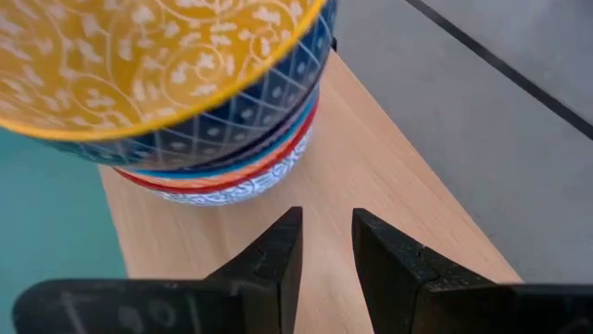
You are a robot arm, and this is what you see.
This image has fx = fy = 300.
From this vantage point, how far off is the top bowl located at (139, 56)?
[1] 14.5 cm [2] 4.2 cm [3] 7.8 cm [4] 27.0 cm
1
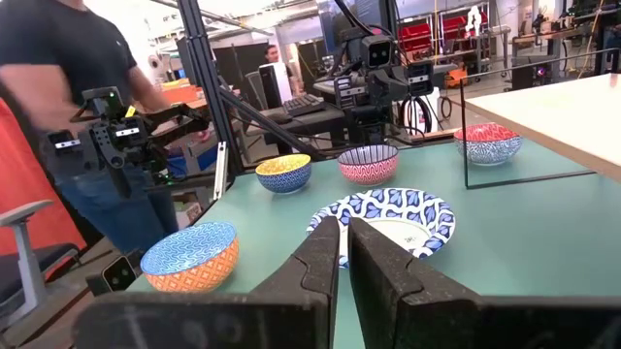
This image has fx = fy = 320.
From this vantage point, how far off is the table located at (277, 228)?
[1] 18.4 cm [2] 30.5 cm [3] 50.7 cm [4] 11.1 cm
3
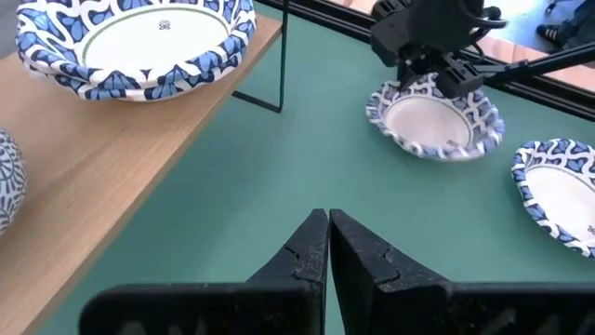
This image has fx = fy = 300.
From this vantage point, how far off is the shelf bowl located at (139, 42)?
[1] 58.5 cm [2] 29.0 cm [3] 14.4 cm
2
